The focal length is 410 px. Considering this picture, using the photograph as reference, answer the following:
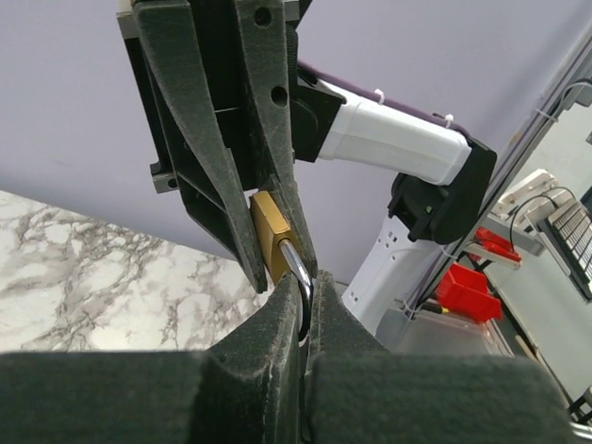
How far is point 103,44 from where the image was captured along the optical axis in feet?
2.265

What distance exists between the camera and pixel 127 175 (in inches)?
31.63

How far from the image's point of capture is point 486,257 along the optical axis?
56.78 inches

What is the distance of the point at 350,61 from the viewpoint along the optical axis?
0.689 meters

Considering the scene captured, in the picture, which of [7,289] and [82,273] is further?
[82,273]

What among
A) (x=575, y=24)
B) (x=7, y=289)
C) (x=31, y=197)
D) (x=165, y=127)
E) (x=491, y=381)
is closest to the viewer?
(x=491, y=381)

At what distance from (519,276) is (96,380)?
3.260 metres

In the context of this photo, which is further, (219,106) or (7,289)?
(7,289)

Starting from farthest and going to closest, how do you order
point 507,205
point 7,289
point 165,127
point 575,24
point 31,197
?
1. point 507,205
2. point 31,197
3. point 575,24
4. point 7,289
5. point 165,127

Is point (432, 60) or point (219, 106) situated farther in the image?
point (432, 60)

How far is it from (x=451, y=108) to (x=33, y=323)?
0.747 metres

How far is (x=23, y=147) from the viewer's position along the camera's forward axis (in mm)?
775

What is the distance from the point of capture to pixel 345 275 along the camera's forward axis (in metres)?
0.950

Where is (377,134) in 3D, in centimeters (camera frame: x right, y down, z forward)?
(7.2, -7.7, 35.5)

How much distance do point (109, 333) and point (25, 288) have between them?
0.458 feet

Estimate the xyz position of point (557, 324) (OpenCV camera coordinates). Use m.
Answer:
(1.648, 0.647, 2.418)

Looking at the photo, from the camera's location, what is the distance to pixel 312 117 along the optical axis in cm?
30.1

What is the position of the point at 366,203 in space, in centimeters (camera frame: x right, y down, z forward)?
(14.9, -3.9, 85.1)

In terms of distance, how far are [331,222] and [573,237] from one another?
1.496ft

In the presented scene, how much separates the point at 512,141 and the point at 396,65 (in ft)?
0.880

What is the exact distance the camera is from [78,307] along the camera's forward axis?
2.076 ft

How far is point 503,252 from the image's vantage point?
144.0 cm

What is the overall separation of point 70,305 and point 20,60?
410mm
